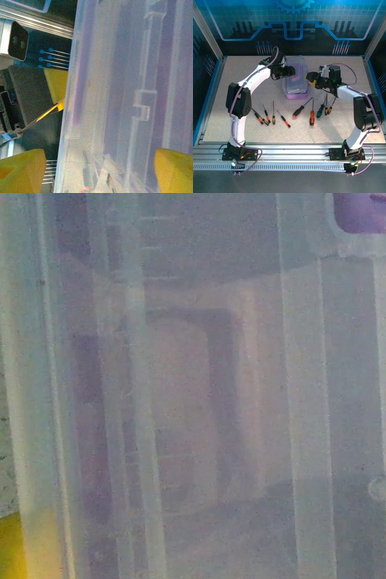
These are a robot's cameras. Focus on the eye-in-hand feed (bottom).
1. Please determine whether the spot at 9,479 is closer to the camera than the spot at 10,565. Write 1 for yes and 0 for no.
0
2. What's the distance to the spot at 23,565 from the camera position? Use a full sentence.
By my estimate, the spot at 23,565 is 82 mm from the camera.
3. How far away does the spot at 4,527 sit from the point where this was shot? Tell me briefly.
The camera depth at the spot at 4,527 is 86 mm.
